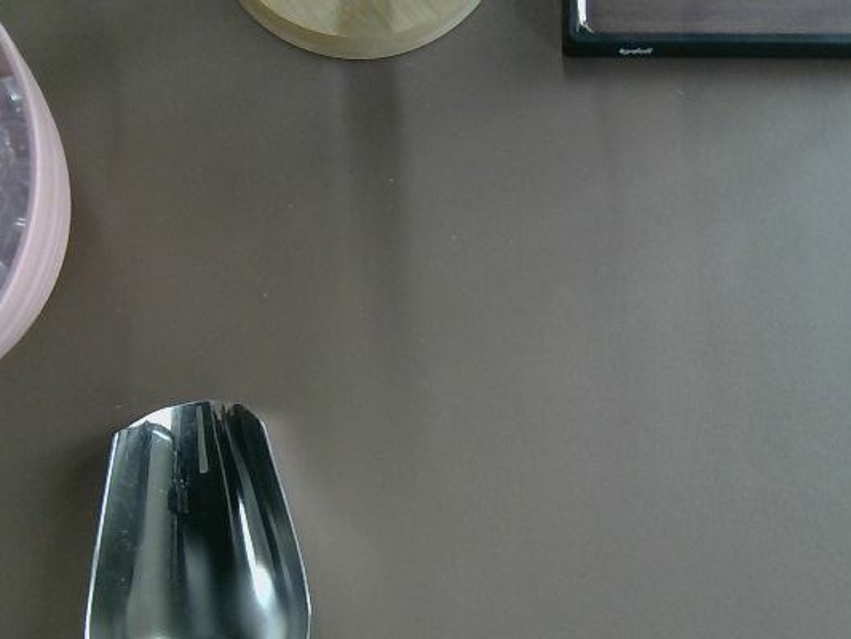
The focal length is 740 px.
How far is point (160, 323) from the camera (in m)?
0.35
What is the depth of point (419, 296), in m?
0.36
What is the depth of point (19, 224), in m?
0.30
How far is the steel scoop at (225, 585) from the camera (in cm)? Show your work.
Actual span ≈ 9.4 cm
Edges: (93, 569), (307, 596)
Span in the image = √((307 - 93)² + (596 - 569)²) = 216 px
Depth = focal length · actual span / span in the image = 740 · 9.4 / 216 = 32.2 cm
